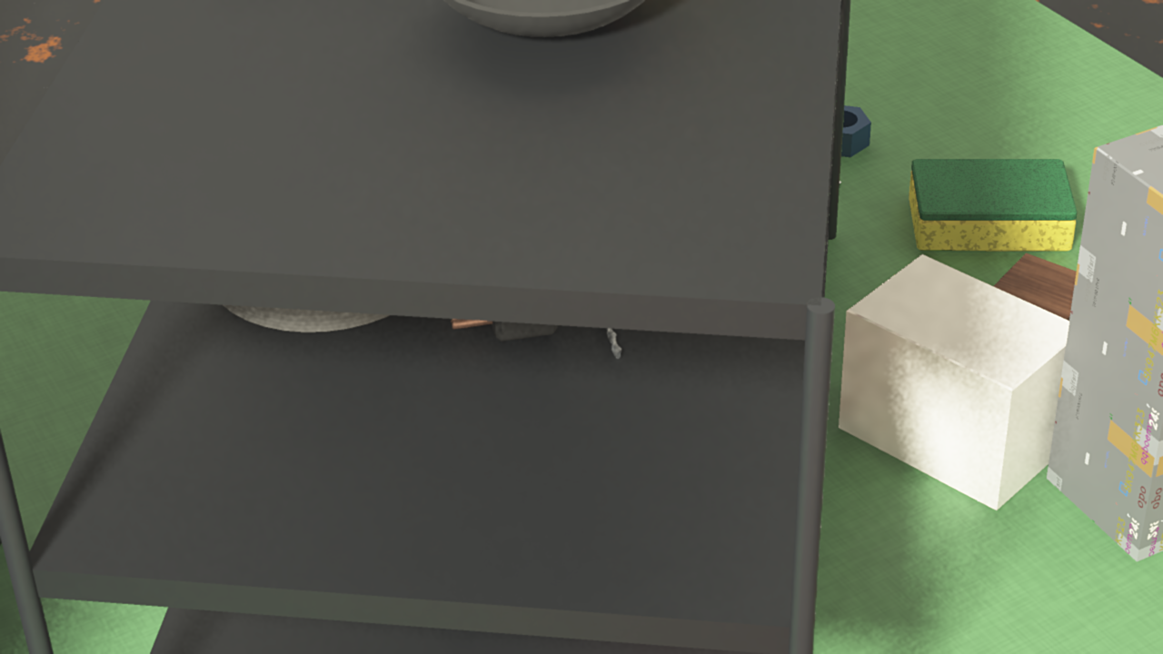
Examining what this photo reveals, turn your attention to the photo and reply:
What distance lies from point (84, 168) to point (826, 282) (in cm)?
55.0

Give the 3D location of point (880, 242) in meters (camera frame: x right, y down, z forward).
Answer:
(0.173, -0.049, 1.242)

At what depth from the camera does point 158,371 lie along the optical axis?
90.1 centimetres

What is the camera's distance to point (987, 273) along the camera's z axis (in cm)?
121.5

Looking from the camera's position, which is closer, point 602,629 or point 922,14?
point 602,629

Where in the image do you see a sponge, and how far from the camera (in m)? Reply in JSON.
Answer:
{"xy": [991, 204], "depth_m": 1.221}

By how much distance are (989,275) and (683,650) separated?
0.354 m

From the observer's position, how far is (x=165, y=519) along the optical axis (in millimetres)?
827

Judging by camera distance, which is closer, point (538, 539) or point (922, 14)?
point (538, 539)

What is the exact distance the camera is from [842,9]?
115.4 centimetres

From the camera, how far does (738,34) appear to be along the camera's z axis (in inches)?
32.58

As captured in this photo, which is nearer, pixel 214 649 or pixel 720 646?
pixel 720 646

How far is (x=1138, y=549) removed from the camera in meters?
1.020

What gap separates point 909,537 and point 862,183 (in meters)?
0.312

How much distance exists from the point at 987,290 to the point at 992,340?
1.62 inches

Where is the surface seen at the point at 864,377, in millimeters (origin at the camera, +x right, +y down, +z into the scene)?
(141, 25, 1077)

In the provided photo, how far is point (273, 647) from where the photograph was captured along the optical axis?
972mm

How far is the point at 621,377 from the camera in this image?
89.1cm
